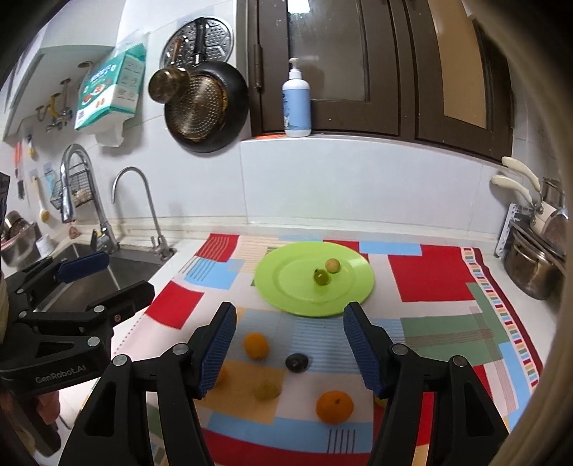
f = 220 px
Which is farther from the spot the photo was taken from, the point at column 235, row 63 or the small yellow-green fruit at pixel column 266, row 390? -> The point at column 235, row 63.
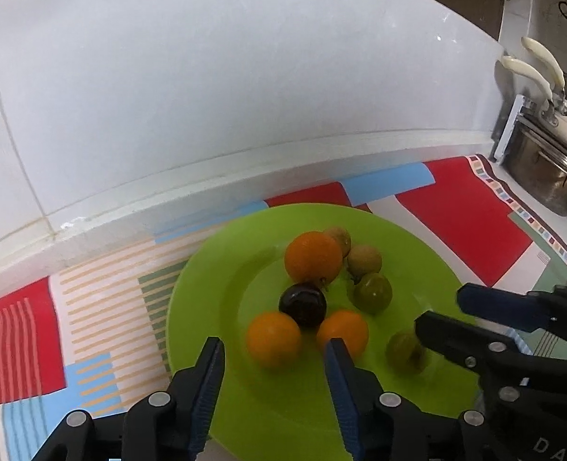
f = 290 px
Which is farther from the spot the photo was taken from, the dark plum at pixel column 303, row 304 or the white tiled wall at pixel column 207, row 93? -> The white tiled wall.
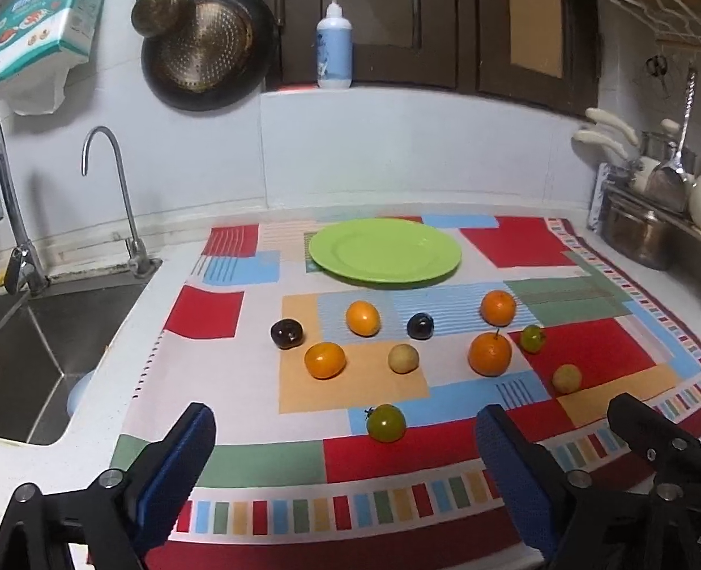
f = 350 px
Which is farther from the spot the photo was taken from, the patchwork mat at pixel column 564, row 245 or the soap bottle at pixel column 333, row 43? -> The patchwork mat.
